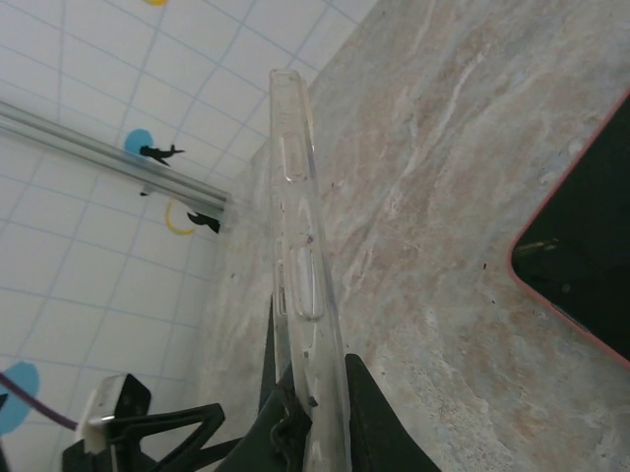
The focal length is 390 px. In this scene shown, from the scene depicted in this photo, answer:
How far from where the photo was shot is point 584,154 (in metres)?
0.144

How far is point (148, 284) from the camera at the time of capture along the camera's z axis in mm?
617

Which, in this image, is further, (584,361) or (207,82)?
(207,82)

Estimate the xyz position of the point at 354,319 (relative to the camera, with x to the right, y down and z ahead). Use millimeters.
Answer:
(24, 54, 252)

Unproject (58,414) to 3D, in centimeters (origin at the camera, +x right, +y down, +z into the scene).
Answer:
(-33.2, 22.7, 48.6)

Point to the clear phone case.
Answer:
[300, 256]

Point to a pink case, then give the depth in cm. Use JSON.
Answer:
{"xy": [581, 286], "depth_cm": 13.1}

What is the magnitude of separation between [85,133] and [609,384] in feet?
2.365

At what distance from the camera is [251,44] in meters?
0.471

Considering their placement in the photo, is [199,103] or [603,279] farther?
[199,103]

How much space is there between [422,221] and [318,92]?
0.957ft

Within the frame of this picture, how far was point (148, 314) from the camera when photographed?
59.8 centimetres

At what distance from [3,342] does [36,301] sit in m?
0.061

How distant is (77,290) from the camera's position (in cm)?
55.6

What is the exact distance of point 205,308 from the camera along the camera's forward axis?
0.563m

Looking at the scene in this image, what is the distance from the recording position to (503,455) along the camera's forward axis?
5.71 inches

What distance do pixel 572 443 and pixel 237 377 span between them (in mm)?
310

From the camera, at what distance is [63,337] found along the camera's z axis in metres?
0.524

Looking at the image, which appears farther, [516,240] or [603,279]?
[516,240]
